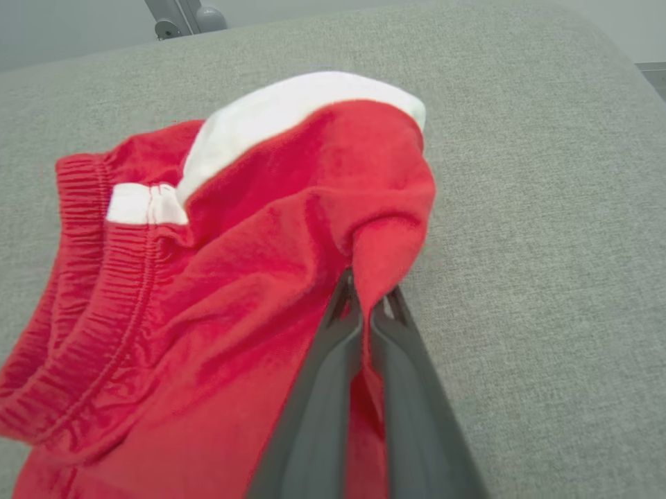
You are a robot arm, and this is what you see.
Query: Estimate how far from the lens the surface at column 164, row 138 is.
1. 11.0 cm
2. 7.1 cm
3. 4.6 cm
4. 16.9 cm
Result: 4.
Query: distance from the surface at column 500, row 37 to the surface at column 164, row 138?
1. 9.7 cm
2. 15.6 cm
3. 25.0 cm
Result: 3.
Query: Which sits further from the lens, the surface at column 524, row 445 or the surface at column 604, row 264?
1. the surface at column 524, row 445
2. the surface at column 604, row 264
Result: 2.
